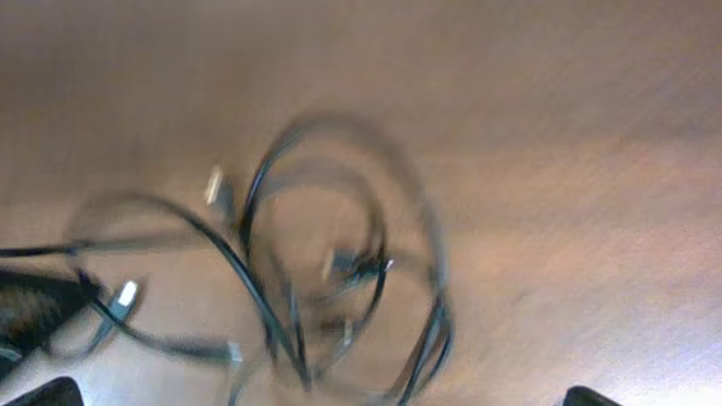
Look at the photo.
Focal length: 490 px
Input: please estimate depth for the surface at 86,402
Give it in mm. Format: JSON
Output: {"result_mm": 433}
Input: I'm trying to tell which is farther from the camera, the surface at 41,187 or the surface at 274,384. Format: JSON
Output: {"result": "surface at 41,187"}
Input: Find the depth of the surface at 253,135. Give it in mm. Format: JSON
Output: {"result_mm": 453}
Input: So how far away from us is the surface at 373,106 in this picture, in mm? Format: JSON
Output: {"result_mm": 434}
Input: What's the straight distance from the surface at 274,384 over to the surface at 86,402, in mm? Format: JSON
Output: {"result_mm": 191}
Input: Find out if the surface at 346,8 is farther than 1000 millimeters from the camera
Format: JSON
Output: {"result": false}
Input: What's the depth to the surface at 260,64, in mm? Format: JSON
Output: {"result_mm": 466}
